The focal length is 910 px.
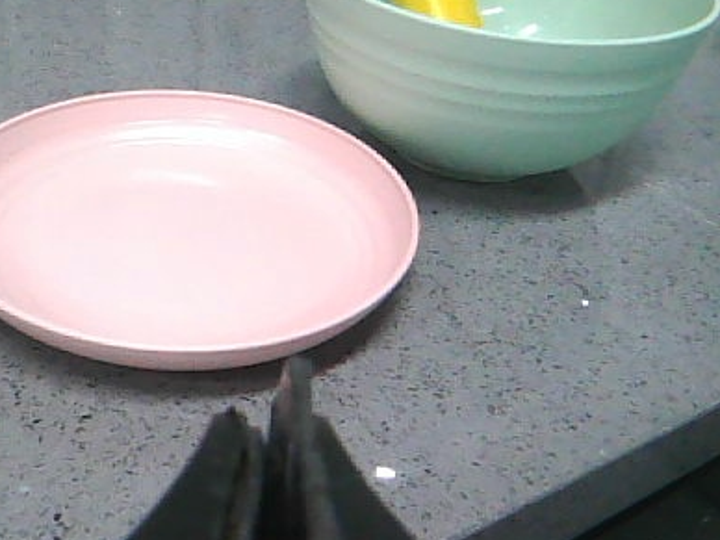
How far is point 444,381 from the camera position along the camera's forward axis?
0.340m

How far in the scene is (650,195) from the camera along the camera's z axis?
47.9 cm

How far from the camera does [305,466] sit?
102 mm

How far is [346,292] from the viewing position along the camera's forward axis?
0.362m

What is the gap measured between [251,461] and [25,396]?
217 mm

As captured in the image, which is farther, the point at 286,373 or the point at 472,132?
the point at 472,132

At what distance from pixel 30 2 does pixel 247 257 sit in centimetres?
32.4

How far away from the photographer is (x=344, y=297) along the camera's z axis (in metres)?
0.357

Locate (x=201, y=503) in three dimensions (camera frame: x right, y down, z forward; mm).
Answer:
(-16, 24, 93)

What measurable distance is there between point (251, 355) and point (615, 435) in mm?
132

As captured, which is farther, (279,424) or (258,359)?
(258,359)

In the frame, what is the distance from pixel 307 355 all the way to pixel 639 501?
14.7cm

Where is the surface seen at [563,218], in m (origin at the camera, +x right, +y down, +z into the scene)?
(0.097, -0.025, 0.448)

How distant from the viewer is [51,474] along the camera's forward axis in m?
0.278

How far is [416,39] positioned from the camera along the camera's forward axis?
381mm

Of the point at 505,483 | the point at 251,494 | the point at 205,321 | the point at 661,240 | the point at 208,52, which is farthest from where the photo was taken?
the point at 208,52

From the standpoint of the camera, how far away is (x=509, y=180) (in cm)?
47.1

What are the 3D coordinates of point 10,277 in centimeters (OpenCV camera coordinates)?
(-13.3, 0.3, 33.8)

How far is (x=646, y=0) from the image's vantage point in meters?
0.490

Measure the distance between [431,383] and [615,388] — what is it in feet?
0.228

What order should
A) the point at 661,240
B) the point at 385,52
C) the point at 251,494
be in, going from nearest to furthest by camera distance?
the point at 251,494, the point at 385,52, the point at 661,240

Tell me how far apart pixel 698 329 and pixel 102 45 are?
1.229 ft

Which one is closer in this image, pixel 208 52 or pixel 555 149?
pixel 555 149
